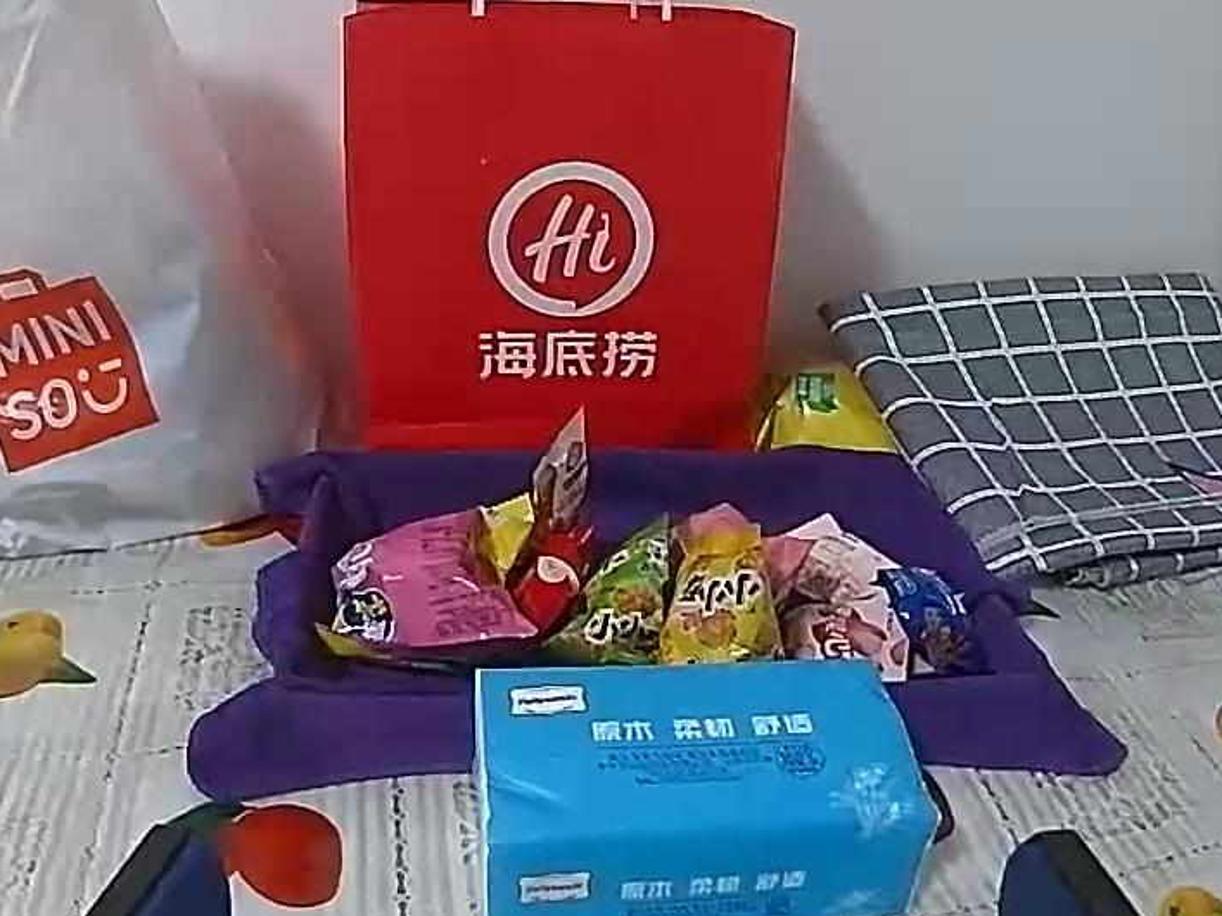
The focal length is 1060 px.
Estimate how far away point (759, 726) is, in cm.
36.5
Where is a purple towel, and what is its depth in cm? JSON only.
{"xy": [330, 719], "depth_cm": 39.6}
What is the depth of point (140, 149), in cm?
41.9
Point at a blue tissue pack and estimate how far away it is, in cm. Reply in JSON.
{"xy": [742, 797], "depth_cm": 33.8}
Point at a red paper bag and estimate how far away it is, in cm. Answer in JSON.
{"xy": [560, 180], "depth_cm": 50.5}
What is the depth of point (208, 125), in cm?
47.5
